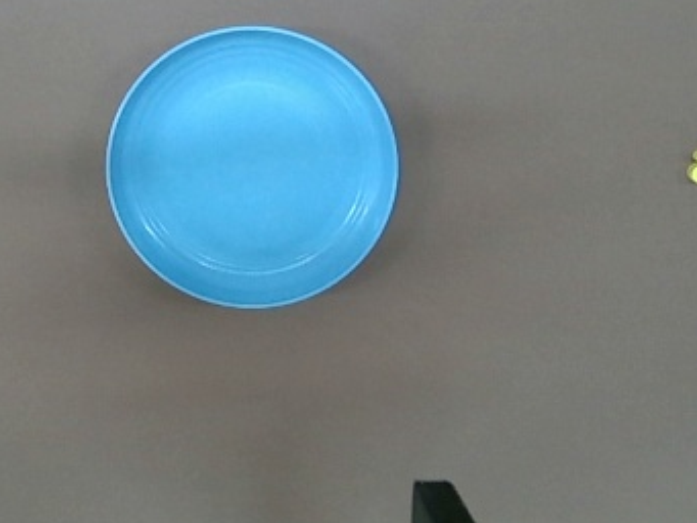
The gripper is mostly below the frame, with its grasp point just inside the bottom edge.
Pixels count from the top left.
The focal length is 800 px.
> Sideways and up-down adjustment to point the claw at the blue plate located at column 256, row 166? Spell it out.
Three centimetres right and five centimetres up.
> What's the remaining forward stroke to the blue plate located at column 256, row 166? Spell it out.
Forty centimetres.
